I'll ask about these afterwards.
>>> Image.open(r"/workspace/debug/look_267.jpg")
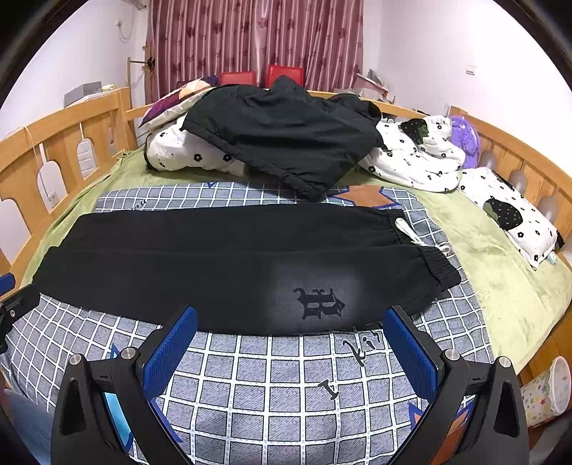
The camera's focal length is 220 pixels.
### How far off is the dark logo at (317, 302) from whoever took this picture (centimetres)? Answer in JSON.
{"estimate_cm": 30.7}

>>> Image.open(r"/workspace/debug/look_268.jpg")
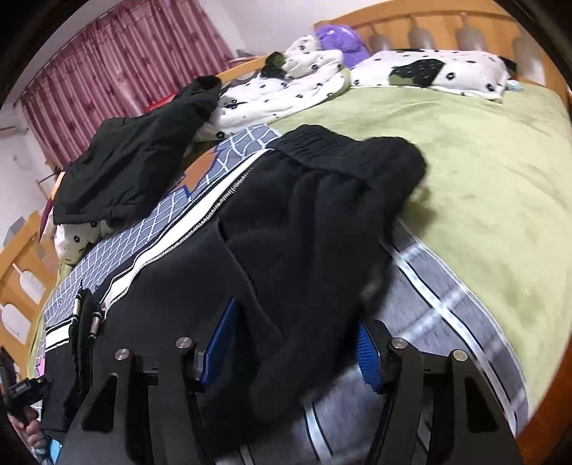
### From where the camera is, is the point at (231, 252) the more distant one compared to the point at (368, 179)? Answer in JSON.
{"estimate": true}

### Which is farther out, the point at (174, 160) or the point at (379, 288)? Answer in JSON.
{"estimate": "point at (174, 160)"}

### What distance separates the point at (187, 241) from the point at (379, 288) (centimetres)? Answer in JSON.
{"estimate_cm": 16.7}

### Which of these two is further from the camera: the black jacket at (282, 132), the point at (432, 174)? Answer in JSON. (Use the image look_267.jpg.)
{"estimate": "point at (432, 174)"}

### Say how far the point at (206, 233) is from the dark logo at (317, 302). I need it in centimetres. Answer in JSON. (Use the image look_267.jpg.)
{"estimate_cm": 26.6}

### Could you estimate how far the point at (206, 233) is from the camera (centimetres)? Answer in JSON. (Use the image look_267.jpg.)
{"estimate_cm": 43.1}

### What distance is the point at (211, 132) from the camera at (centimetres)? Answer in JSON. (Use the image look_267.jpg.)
{"estimate_cm": 51.6}

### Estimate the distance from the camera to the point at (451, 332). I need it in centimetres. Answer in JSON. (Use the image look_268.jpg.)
{"estimate_cm": 7.9}

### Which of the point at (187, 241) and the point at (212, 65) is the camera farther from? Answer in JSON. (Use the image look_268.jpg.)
{"estimate": "point at (212, 65)"}

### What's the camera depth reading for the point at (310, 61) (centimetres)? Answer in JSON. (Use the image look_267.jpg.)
{"estimate_cm": 173.7}

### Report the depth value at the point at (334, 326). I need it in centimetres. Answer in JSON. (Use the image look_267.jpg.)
{"estimate_cm": 28.1}

